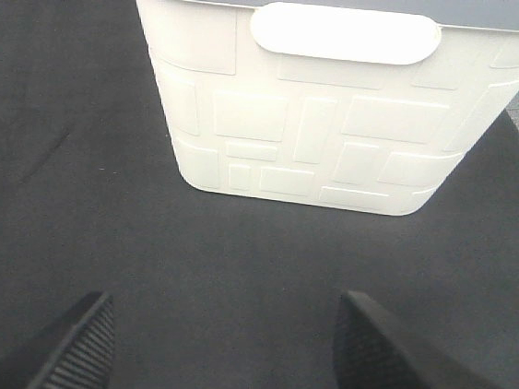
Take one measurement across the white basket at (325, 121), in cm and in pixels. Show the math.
Physical size ~ 20.8 cm
Edges: (163, 108), (505, 108)
Apparent size = 505 - 163 = 342 px
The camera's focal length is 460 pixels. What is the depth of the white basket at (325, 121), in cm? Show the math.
Distance from the camera = focal length * physical size / apparent size = 460 * 20.8 / 342 = 28.0 cm
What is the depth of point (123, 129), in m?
0.43
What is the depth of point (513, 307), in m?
0.33
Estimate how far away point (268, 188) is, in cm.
36.9
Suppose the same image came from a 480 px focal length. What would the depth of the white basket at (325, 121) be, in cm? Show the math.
Distance from the camera = focal length * physical size / apparent size = 480 * 20.8 / 342 = 29.2 cm
